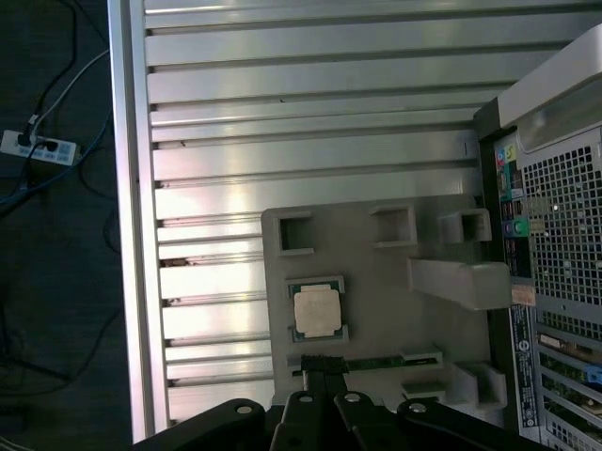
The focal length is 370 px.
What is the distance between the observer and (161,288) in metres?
0.37

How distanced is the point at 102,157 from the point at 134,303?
3.198 ft

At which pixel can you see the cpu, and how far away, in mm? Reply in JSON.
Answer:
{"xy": [317, 311], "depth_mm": 350}

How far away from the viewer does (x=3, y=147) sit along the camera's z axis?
3.734 feet

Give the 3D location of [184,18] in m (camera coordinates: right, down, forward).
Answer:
(-0.120, -0.219, 0.380)

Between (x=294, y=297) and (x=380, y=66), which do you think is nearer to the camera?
(x=294, y=297)

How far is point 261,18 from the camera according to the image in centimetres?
38.1

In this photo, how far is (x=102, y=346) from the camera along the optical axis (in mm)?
1149

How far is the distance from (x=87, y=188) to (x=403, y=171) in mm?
1105

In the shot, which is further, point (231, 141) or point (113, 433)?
point (113, 433)

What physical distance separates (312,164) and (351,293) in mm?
134

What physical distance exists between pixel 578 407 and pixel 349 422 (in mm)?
308

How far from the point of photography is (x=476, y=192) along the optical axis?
0.38m

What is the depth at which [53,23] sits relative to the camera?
118.9 cm

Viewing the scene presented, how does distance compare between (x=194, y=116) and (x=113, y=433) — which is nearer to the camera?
(x=194, y=116)

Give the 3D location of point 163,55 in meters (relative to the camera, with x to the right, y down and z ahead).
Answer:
(-0.141, -0.179, 0.377)

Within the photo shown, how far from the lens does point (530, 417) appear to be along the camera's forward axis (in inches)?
14.03

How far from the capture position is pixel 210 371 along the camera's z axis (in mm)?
367
